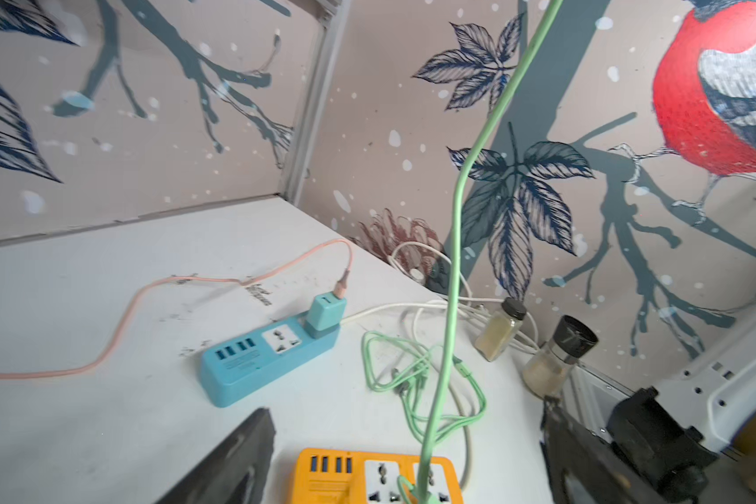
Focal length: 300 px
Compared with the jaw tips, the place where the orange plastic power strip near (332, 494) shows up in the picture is lower.
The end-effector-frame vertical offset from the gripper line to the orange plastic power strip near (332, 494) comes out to 19cm down.
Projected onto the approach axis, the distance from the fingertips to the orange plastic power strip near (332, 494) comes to 7cm.
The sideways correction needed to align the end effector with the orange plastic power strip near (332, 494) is 6cm to the left.
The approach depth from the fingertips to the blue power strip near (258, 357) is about 17cm.
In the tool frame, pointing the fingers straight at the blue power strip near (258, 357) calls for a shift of 16cm to the left and 15cm down.
